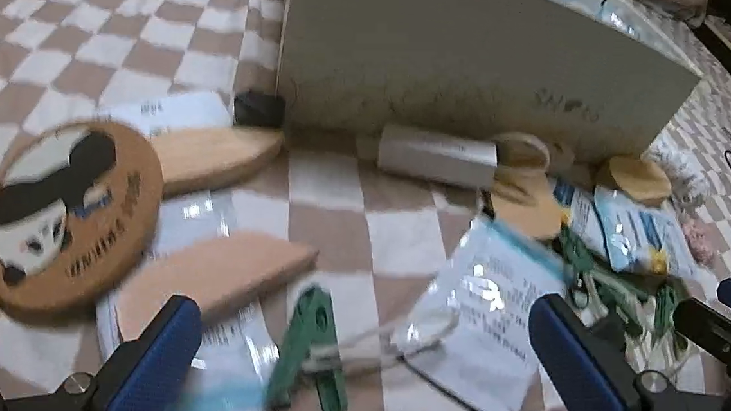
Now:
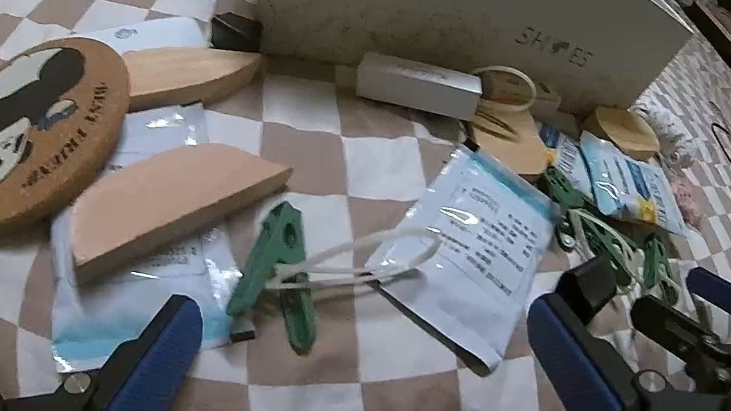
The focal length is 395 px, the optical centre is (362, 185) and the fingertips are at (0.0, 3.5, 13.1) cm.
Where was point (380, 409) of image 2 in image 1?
out of view
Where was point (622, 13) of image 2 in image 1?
[631, 68]
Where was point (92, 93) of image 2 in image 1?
[126, 183]
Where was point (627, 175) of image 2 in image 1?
[639, 227]
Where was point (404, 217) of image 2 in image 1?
[426, 292]
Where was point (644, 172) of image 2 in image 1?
[656, 221]
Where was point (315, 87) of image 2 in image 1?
[339, 162]
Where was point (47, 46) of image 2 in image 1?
[76, 125]
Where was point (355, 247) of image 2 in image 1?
[381, 332]
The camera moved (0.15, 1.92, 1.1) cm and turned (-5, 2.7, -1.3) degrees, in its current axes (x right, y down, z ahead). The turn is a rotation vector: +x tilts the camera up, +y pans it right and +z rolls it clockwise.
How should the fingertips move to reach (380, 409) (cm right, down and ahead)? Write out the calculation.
In image 1: out of view, so can't triangulate
Depth ≈ 12.0 cm
Right of the camera ≈ 0.6 cm
Down from the camera ≈ 7.7 cm
From the fingertips = (right, down, depth) − fingertips = (0.6, 7.7, 12.0) − (0.0, 3.5, 13.1) = (0.6, 4.2, -1.1) cm
Between the fingers? no
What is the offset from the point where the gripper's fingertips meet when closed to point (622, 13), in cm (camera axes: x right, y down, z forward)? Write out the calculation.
In image 1: (631, 68)
Lens distortion: too large to triangulate
Depth ≈ 19.5 cm
Right of the camera ≈ 16.6 cm
Down from the camera ≈ -11.0 cm
From the fingertips = (right, down, depth) − fingertips = (16.6, -11.0, 19.5) − (0.0, 3.5, 13.1) = (16.6, -14.5, 6.4) cm
Between the fingers? no
